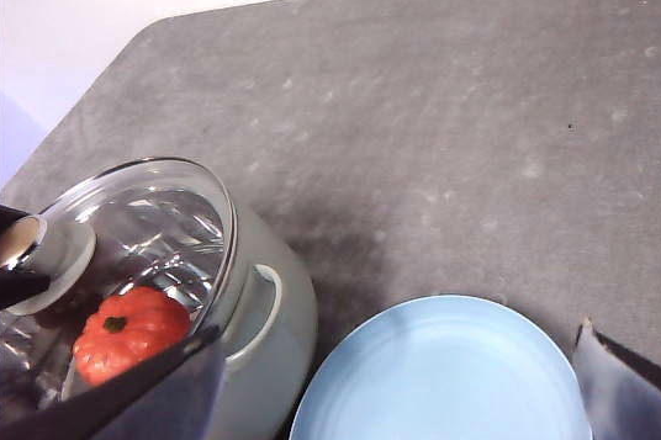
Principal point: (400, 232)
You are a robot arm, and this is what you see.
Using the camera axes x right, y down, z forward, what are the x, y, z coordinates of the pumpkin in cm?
(-18.6, 6.8, 38.4)
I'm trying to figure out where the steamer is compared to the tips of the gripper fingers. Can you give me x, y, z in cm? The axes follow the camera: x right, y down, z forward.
(-8.1, 4.1, 19.1)
